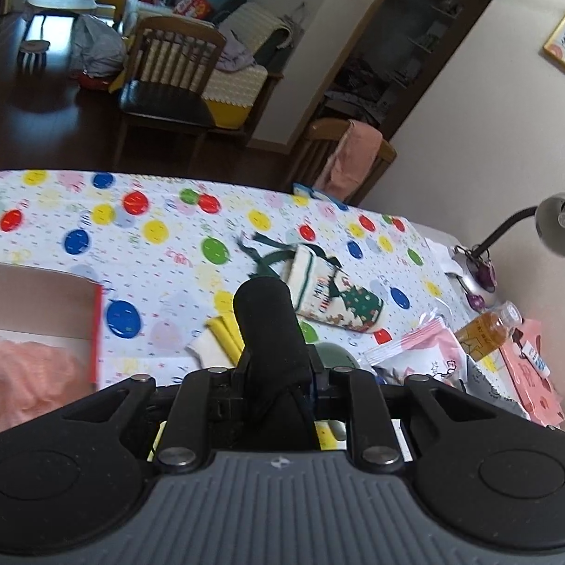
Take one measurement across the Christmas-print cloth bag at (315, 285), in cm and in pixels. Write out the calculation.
Actual size ~ 23.5 cm
Endpoints: (257, 233), (368, 332)
Size in the image = sqrt((368 - 257)**2 + (332 - 233)**2) = 149 px
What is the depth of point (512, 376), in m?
0.661
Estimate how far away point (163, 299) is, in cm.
41.2
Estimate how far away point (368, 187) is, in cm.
134.1
